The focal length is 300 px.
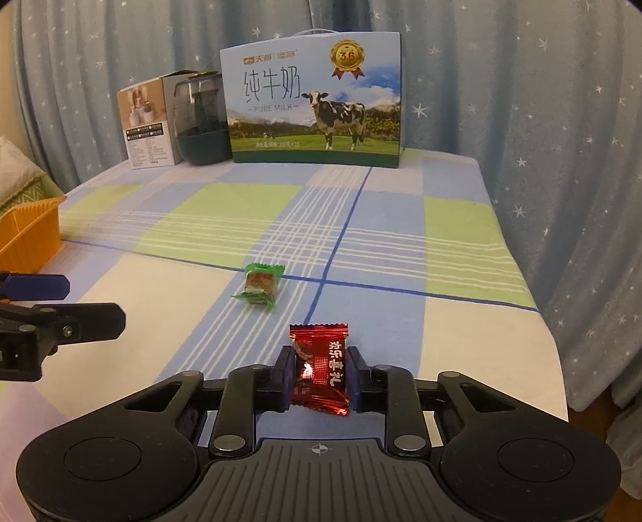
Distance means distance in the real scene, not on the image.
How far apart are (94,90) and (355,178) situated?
953 millimetres

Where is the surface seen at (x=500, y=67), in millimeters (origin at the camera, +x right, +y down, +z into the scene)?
(333, -367, 420)

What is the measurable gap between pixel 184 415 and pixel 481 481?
6.8 centimetres

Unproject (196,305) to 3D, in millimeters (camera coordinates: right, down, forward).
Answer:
(-92, 32, 213)

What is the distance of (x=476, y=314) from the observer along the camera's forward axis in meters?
0.188

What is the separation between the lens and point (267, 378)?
0.308 feet

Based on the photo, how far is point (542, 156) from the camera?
47.9cm

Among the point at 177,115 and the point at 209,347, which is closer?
the point at 209,347

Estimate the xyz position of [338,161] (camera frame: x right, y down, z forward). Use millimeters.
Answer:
(25, -147, 438)

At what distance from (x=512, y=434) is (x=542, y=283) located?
838 millimetres

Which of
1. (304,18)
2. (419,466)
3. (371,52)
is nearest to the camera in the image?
(419,466)

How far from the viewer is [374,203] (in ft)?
1.071

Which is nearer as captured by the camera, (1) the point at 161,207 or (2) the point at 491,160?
(1) the point at 161,207

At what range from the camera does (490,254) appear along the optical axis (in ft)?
0.786

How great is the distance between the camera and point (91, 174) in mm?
956

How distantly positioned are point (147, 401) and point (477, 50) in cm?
64.1

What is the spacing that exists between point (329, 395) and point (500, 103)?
1.971ft

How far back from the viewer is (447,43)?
434 millimetres

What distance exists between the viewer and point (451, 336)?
17.6 centimetres

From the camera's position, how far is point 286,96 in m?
0.403

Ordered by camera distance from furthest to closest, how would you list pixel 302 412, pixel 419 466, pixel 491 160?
1. pixel 491 160
2. pixel 302 412
3. pixel 419 466

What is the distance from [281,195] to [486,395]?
322mm

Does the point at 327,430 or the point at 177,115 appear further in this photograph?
the point at 177,115
